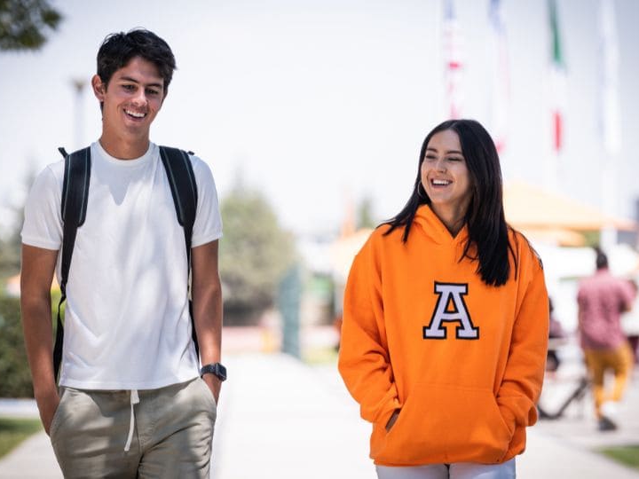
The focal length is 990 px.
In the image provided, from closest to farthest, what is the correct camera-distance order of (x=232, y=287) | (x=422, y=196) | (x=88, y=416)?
(x=88, y=416)
(x=422, y=196)
(x=232, y=287)

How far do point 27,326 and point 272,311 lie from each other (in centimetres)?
6754

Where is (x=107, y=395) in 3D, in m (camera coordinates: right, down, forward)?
(-0.61, 0.45, 2.84)

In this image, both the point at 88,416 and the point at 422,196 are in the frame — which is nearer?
the point at 88,416

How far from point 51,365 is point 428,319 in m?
1.15

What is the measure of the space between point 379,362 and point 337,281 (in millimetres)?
28444

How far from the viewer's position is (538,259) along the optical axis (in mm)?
3282

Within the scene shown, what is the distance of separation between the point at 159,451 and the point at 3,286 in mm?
12236

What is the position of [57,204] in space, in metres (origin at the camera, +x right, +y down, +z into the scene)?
(-0.76, -0.10, 2.88)

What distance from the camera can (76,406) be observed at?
2824mm

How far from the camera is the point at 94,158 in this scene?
9.78 ft

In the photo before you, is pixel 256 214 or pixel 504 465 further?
pixel 256 214

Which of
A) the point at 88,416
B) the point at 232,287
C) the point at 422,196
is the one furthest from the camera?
the point at 232,287

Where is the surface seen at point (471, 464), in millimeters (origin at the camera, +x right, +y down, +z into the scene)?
(475, 702, 3083)

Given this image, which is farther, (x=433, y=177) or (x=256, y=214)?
(x=256, y=214)

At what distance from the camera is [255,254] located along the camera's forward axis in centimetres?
6970

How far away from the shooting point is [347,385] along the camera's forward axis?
3222 mm

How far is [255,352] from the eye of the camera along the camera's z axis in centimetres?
3619

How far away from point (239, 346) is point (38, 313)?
41.0m

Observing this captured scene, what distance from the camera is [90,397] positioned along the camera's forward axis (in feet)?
9.30

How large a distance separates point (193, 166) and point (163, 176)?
0.11 m

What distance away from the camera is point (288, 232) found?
7050 centimetres

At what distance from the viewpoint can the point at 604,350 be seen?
10549 millimetres
